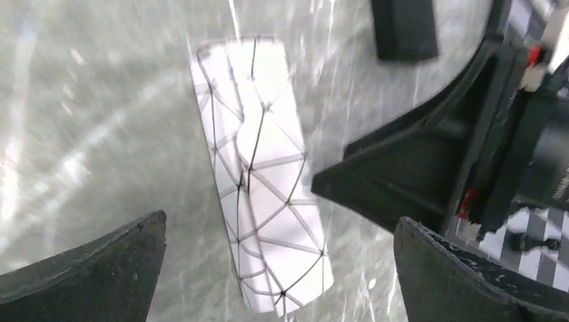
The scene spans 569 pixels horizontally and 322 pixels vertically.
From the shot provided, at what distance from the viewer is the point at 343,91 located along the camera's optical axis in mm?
319

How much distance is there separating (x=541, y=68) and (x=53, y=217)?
0.239m

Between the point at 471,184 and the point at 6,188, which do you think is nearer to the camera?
the point at 471,184

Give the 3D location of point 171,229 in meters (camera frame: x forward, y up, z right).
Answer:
(0.239, -0.042, -0.068)

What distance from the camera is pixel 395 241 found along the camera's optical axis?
145 millimetres

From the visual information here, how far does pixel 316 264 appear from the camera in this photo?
9.79 inches

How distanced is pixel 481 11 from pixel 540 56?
0.335m

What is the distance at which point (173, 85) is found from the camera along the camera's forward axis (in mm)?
247

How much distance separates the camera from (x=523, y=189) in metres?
0.174

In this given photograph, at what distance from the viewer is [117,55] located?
0.232m

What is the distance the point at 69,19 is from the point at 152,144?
0.081 meters

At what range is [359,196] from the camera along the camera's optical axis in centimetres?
21.0

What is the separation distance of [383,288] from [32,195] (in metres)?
0.262

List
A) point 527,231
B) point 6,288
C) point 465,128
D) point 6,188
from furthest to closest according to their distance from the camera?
point 527,231, point 6,188, point 465,128, point 6,288

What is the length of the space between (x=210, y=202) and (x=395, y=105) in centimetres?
19.2

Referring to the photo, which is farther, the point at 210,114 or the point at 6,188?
the point at 210,114

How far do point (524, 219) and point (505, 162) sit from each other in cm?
29.1

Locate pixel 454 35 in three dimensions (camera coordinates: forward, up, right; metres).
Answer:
(0.404, 0.130, 0.176)

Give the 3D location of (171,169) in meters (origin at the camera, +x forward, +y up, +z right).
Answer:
(0.242, -0.005, -0.069)

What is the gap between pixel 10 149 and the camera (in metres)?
0.201

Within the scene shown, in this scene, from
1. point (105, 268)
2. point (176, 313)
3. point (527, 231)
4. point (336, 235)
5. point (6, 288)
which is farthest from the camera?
point (527, 231)

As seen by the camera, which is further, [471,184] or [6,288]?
[471,184]

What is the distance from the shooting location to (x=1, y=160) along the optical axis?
7.81 inches
